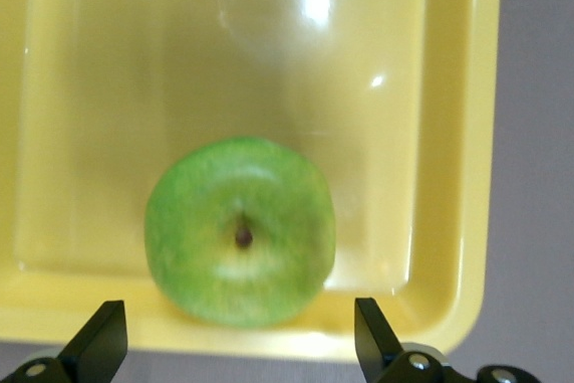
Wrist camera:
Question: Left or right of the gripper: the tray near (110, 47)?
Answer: In this image, the tray near (110, 47) sits on the gripper's left.

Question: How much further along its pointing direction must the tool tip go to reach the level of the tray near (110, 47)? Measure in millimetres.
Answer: The along-axis distance from the fingertips to the tray near (110, 47) works out to 59mm.

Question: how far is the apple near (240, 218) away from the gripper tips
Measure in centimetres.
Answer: Measured from the fingertips, the apple near (240, 218) is 4.8cm away.

